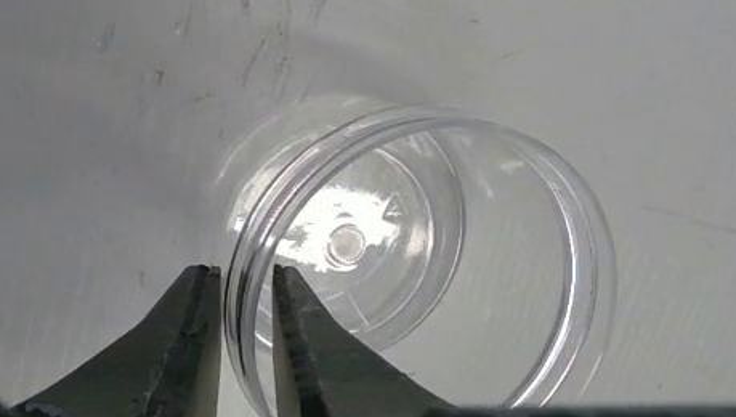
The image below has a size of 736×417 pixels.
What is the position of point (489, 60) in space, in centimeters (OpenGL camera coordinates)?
(3.4, 4.3, -20.7)

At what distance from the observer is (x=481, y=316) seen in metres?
0.228

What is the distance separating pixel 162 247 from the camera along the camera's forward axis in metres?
0.187

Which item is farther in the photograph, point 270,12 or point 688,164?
point 688,164

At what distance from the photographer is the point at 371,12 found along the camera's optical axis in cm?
19.3

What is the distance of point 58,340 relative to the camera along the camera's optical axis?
183 mm

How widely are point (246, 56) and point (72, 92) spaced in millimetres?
47

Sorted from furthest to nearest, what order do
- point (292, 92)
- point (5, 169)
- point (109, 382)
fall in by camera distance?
point (292, 92) → point (5, 169) → point (109, 382)

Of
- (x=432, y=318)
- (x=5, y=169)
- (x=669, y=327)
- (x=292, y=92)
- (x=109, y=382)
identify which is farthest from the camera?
(x=669, y=327)

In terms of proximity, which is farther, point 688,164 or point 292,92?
point 688,164

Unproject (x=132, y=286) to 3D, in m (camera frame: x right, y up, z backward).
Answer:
(-0.066, -0.022, -0.186)

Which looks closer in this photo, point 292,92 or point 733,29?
point 292,92

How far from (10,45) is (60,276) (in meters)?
0.062

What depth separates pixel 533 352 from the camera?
24.0 cm

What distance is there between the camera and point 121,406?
7.1 cm

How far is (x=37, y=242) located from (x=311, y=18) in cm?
9.6

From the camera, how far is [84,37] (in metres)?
0.169

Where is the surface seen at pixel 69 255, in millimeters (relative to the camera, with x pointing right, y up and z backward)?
(-81, -13, -179)

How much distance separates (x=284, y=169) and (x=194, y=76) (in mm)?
36

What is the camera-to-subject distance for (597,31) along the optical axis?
0.217 m

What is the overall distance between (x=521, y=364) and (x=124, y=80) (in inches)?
6.12

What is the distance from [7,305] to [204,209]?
0.060m

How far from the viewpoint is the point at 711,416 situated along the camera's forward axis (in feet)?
0.118
